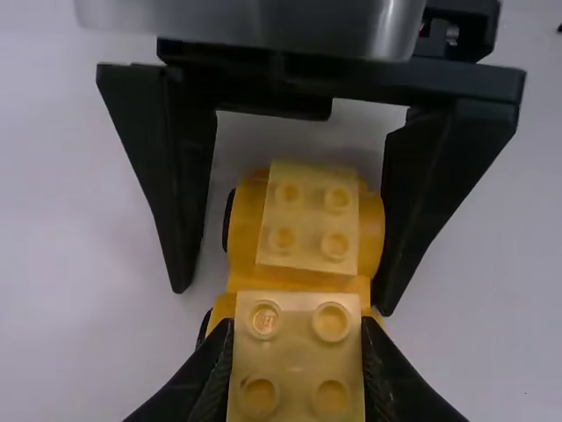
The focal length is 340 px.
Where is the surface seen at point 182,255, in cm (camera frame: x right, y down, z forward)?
(-3.7, 1.4, 12.0)

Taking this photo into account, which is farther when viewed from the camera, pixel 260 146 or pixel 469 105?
pixel 260 146

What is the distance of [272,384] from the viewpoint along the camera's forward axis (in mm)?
81

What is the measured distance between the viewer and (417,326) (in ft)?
0.453

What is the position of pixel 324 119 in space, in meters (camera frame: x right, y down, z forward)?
(0.015, -0.040, 0.144)

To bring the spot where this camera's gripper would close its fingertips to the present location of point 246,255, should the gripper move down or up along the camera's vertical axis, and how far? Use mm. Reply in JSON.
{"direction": "up", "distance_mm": 21}

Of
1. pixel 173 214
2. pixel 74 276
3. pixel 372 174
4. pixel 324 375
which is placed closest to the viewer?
pixel 324 375

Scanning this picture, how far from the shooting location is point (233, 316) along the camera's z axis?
0.322 feet

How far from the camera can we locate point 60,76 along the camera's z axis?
0.596 feet

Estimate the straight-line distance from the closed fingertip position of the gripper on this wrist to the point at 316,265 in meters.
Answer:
0.022

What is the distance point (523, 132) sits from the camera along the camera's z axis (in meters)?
0.190

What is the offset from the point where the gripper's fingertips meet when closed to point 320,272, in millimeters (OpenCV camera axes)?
(9, -17, 5)

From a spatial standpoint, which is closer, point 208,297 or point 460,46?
point 460,46

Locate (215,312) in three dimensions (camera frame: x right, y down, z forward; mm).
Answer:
(-22, 29, 102)

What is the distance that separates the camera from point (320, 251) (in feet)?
0.332

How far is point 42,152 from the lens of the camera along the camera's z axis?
0.160 meters

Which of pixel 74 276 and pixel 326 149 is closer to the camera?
pixel 74 276

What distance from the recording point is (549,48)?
225 mm

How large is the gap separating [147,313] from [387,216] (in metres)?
0.097

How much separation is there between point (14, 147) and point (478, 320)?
0.222 meters

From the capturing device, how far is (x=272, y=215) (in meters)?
0.107

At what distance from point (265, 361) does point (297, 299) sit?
0.055 feet

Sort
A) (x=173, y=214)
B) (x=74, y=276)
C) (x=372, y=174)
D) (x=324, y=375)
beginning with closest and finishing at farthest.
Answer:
1. (x=324, y=375)
2. (x=173, y=214)
3. (x=74, y=276)
4. (x=372, y=174)

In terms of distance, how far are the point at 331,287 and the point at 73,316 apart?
100 mm

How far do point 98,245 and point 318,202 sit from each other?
0.096m

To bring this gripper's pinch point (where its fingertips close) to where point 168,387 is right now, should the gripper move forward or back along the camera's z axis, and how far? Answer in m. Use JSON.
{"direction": "back", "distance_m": 0.035}

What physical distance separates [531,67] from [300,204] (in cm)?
20.5
